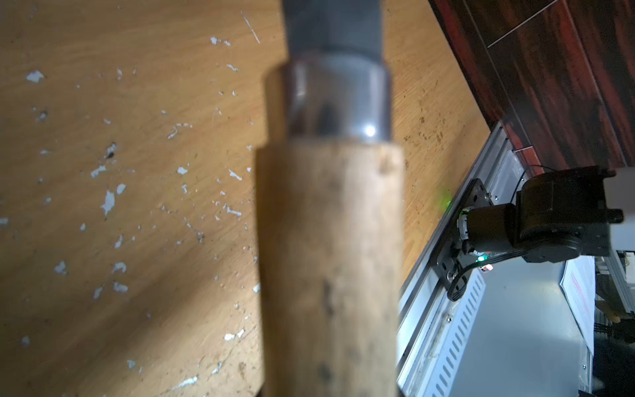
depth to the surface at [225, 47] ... 203 millimetres
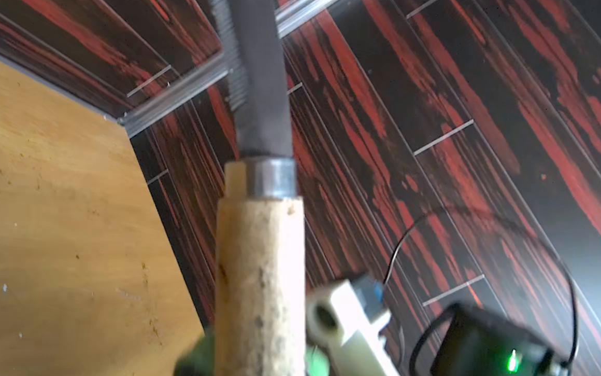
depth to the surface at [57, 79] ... 551 millimetres
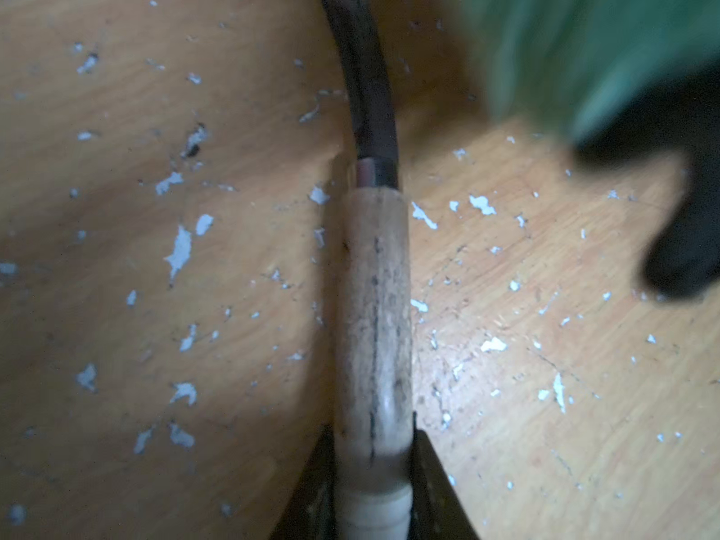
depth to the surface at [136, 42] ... 98 millimetres
